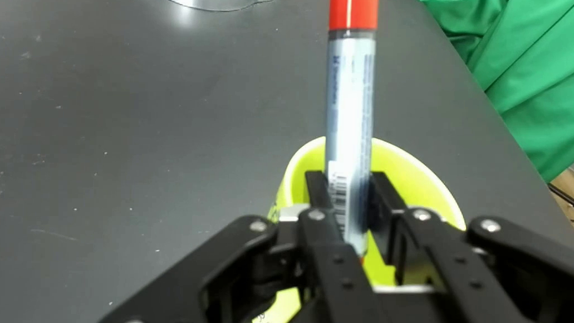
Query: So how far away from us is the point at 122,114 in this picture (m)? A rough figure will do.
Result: 0.31 m from the camera.
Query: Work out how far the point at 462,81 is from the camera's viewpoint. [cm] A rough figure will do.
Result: Depth: 51 cm.
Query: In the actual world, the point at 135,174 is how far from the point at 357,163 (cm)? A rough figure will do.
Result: The distance is about 18 cm.
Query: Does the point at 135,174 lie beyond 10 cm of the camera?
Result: Yep.
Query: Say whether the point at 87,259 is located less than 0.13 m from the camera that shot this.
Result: Nope.
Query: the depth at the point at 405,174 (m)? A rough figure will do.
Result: 0.21 m, roughly.
